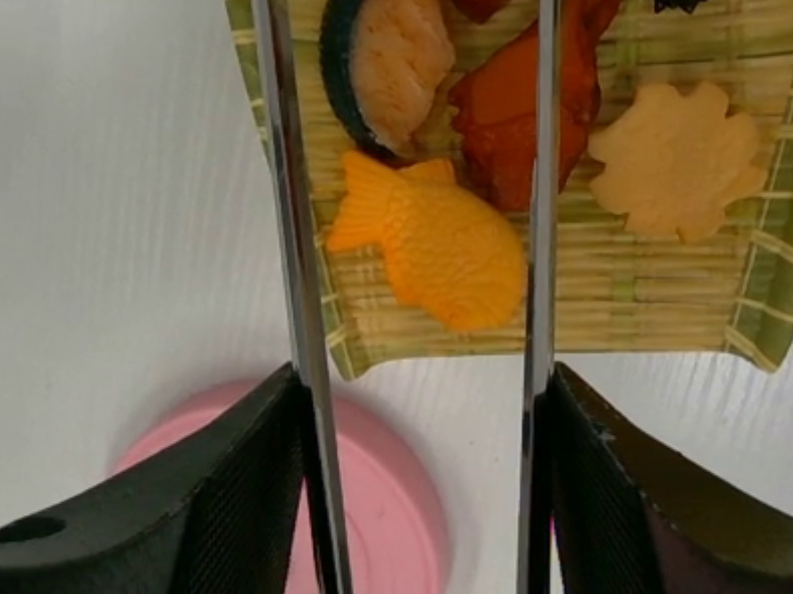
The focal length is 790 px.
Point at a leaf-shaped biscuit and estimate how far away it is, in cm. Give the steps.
Pixel: (675, 157)
Endpoints: (624, 214), (726, 112)
Apparent span = sqrt((726 - 624)^2 + (214 - 112)^2) = 144 px
Real span: about 3.6 cm
Distance from the camera = focal length * real span / apparent span = 790 * 3.6 / 144 = 19.8 cm
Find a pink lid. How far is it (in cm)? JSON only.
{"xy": [398, 540], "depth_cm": 25.6}
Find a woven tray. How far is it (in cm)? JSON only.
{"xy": [783, 37], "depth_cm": 20.2}
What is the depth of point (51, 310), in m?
0.272
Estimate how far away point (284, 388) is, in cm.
12.4
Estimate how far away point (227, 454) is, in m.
0.096
